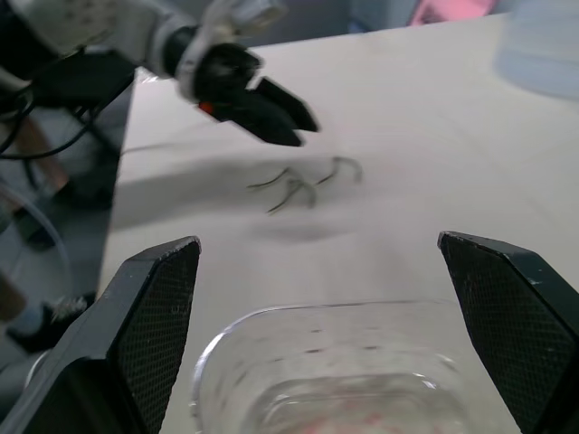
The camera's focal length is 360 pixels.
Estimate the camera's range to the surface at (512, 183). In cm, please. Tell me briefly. The camera is 34.2 cm from the surface at (512, 183).
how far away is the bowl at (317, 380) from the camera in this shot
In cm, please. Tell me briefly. It's about 23.2 cm away.
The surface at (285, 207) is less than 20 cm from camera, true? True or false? false
